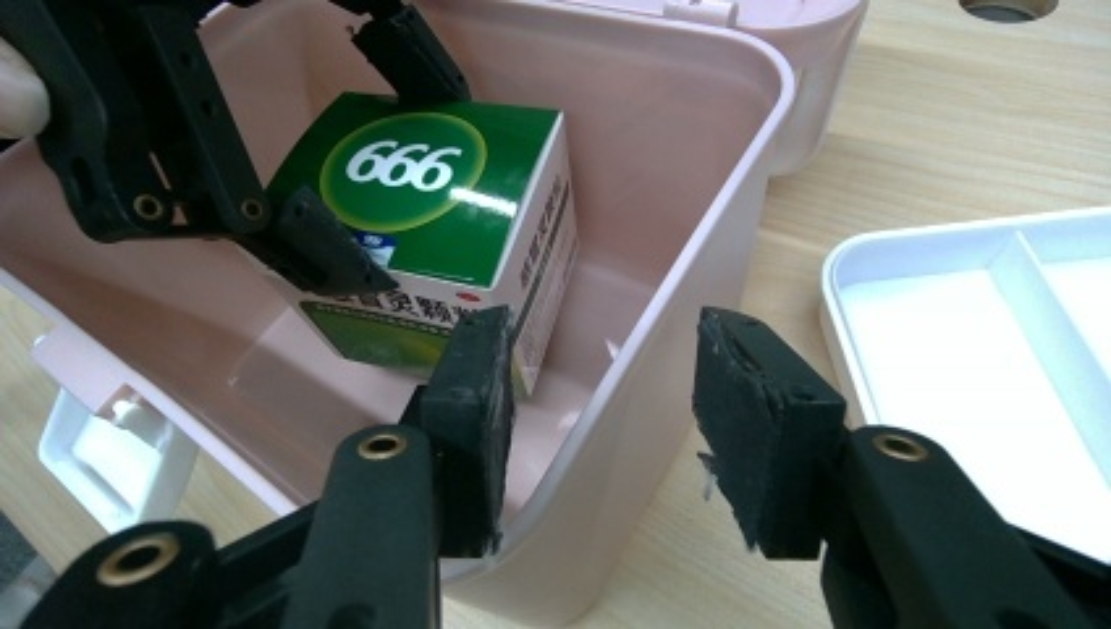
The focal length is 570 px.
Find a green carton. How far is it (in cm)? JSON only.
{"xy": [433, 216], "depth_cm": 16.7}
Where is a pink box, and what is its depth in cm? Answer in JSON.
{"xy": [682, 263], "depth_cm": 9.5}
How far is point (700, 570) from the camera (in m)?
0.197
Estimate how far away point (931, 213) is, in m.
0.263
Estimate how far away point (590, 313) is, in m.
0.259
